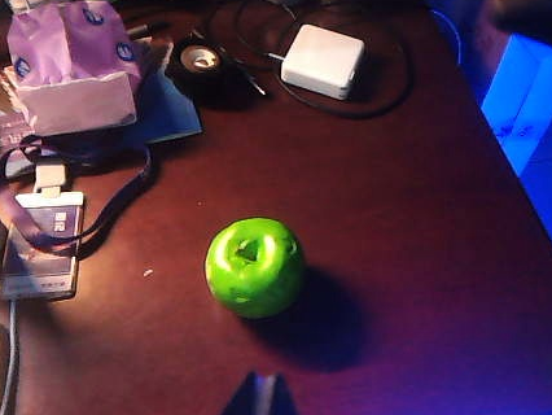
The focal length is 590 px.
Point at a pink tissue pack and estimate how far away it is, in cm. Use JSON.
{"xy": [74, 59], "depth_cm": 55.3}
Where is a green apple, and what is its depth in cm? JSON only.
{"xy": [253, 260], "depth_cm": 46.9}
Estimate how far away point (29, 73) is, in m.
0.556
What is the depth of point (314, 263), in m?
0.543
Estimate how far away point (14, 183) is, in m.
0.570
